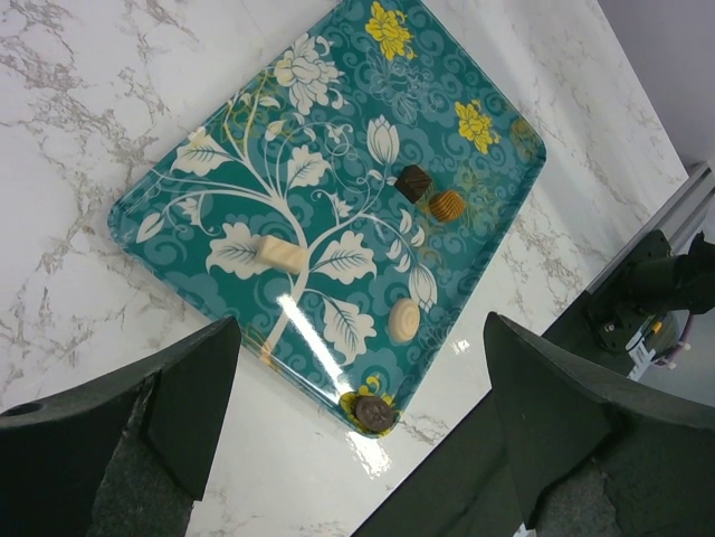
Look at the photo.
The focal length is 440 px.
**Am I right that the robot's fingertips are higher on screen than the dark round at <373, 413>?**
Yes.

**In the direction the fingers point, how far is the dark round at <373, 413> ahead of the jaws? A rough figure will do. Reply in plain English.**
To be level with the dark round at <373, 413>, the gripper must still advance 51 mm.

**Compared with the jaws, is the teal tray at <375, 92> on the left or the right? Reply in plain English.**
The teal tray at <375, 92> lies to the gripper's right.

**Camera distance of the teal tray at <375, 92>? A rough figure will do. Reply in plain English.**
The teal tray at <375, 92> sits 415 mm from the camera.

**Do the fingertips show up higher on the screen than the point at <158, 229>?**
No.

